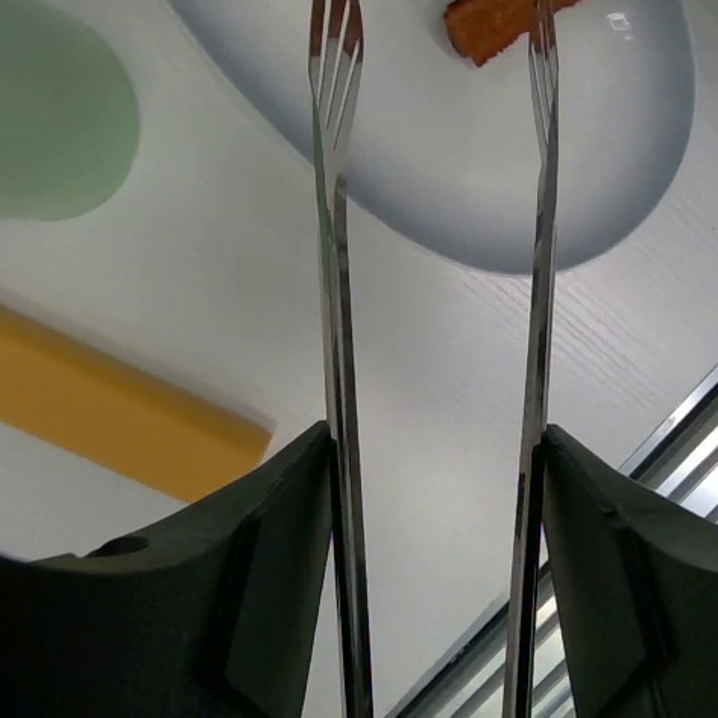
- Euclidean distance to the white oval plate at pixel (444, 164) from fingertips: 204 millimetres.
